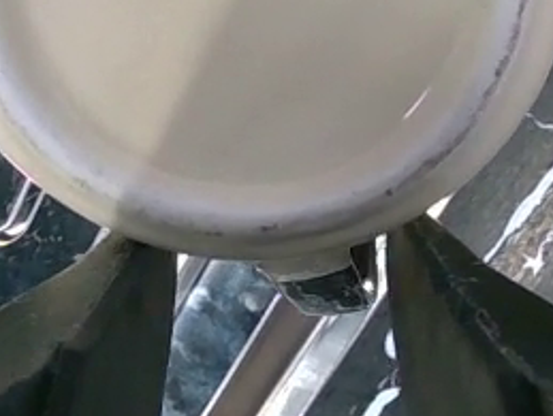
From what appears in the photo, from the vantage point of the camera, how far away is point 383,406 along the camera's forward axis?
233 mm

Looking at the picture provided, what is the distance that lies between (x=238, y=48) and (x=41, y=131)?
0.027 metres

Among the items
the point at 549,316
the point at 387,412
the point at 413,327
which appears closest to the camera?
the point at 549,316

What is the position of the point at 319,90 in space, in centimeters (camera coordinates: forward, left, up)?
(10.4, -0.5, 1.5)

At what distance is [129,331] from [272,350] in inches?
4.82

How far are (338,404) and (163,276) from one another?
0.391 ft

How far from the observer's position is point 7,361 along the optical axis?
0.079m

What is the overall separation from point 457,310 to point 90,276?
0.045 metres

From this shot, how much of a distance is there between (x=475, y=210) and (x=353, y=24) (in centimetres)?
11.4

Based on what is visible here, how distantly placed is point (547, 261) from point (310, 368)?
67mm

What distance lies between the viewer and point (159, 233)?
0.370 ft

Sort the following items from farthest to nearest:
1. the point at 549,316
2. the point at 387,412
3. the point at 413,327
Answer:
1. the point at 387,412
2. the point at 413,327
3. the point at 549,316

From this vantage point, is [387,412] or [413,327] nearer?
[413,327]

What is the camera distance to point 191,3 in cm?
10.0

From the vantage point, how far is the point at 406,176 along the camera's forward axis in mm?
107

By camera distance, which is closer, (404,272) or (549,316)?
(549,316)

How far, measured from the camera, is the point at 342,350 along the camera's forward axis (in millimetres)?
223

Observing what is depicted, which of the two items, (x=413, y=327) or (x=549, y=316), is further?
(x=413, y=327)

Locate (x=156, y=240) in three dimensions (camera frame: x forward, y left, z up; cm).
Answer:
(11.4, 1.6, -0.4)

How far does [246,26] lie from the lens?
0.331 ft

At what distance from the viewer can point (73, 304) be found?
9.7cm

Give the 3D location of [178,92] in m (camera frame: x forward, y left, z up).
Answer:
(0.105, 0.012, 0.015)

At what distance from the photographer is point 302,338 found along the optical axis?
8.67 inches
